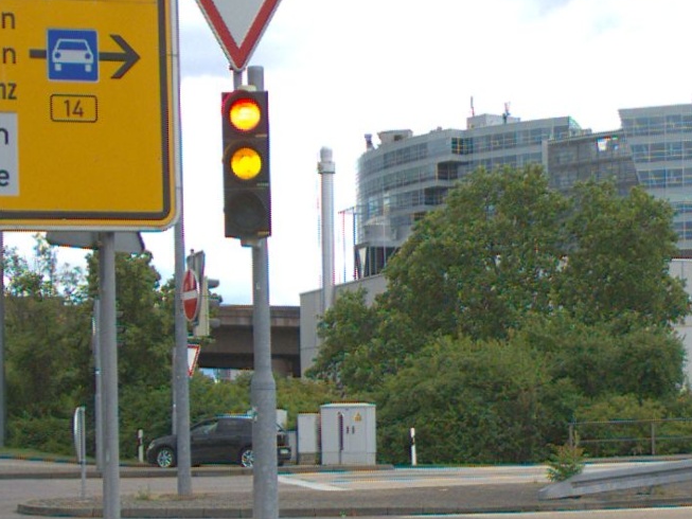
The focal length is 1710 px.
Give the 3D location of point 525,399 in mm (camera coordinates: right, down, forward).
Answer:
(5337, 3995, 50715)

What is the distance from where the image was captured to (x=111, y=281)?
57980 millimetres

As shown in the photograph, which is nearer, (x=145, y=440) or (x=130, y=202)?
(x=130, y=202)

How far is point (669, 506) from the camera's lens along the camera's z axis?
2425 centimetres

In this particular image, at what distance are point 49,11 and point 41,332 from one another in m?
55.4

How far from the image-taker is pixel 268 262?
11168 mm

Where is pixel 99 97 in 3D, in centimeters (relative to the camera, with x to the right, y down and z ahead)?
(-146, -91, 1038)

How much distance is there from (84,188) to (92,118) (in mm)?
403

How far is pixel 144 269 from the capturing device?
56762 mm

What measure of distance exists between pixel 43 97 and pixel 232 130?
132 centimetres

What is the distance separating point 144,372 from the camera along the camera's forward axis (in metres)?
57.3

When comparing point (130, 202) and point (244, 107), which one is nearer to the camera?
point (130, 202)

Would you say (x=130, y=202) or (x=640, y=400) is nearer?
(x=130, y=202)

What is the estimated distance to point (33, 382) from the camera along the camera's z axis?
6463 centimetres

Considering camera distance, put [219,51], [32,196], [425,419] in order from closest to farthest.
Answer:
[32,196] < [219,51] < [425,419]

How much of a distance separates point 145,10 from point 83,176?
3.43 ft

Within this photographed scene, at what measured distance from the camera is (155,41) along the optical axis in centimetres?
1047

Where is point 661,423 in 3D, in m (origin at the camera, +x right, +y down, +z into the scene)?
(9.30, 4.56, 49.78)

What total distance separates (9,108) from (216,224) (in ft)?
4.45

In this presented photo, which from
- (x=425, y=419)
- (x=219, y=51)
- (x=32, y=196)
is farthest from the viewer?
(x=425, y=419)

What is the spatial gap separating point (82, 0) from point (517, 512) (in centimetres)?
1459

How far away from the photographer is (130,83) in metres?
10.4

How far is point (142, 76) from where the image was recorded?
1044cm
